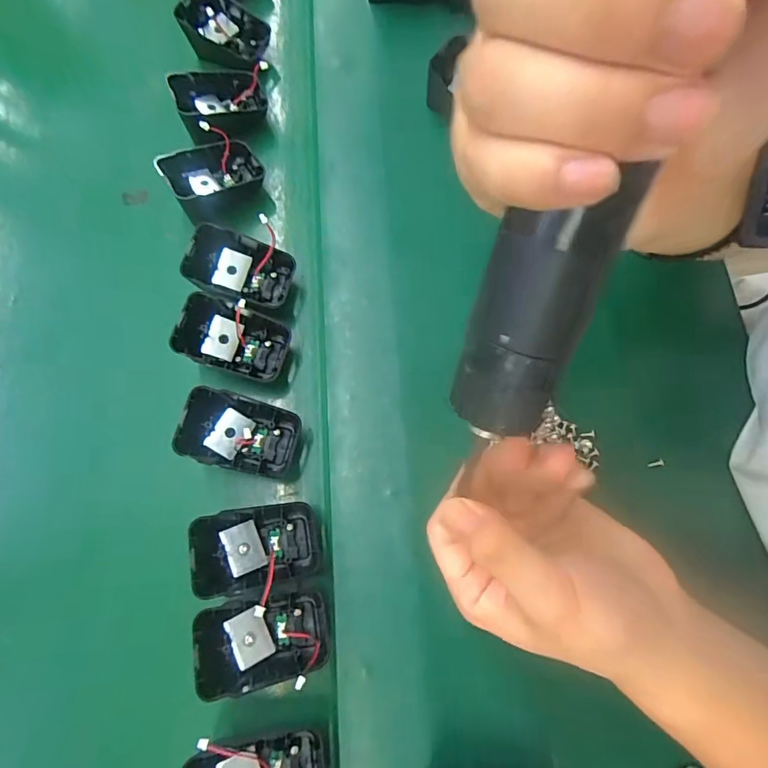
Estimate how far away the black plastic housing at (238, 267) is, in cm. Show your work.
Endpoints: (187, 251), (292, 285)
True size ≈ 7.7 cm
Size in pixels = √((292 - 187)² + (285 - 251)²) = 110 px
Focal length ≈ 470 px
Distance from the camera = focal length × true size / size in pixels = 470 × 7.7 / 110 = 32.9 cm
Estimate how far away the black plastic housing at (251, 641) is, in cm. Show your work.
Endpoints: (193, 657), (329, 632)
True size ≈ 7.7 cm
Size in pixels = √((329 - 193)² + (657 - 632)²) = 138 px
Distance from the camera = focal length × true size / size in pixels = 470 × 7.7 / 138 = 26.2 cm
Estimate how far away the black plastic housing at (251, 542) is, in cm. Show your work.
Endpoints: (189, 559), (322, 541)
True size ≈ 7.9 cm
Size in pixels = √((322 - 189)² + (559 - 541)²) = 134 px
Distance from the camera = focal length × true size / size in pixels = 470 × 7.9 / 134 = 27.7 cm
